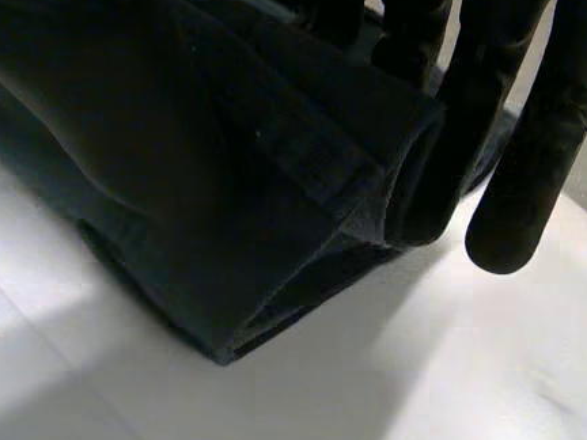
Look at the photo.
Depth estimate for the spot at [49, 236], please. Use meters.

0.164 meters

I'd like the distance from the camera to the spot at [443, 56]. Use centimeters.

60.0 centimeters

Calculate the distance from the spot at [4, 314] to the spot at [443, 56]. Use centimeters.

56.0 centimeters

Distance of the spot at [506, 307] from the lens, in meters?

0.272 meters

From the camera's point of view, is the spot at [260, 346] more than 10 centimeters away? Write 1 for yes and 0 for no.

1

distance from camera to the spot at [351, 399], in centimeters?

17.1 centimeters

